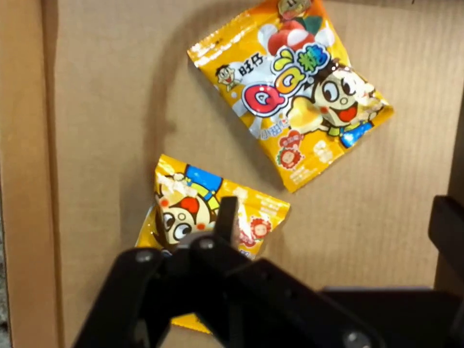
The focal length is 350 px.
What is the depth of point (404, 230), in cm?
26.9
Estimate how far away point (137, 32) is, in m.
0.216
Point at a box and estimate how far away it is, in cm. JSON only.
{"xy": [106, 99], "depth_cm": 22.1}
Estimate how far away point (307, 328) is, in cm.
7.2
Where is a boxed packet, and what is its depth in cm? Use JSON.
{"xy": [274, 63], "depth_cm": 21.5}
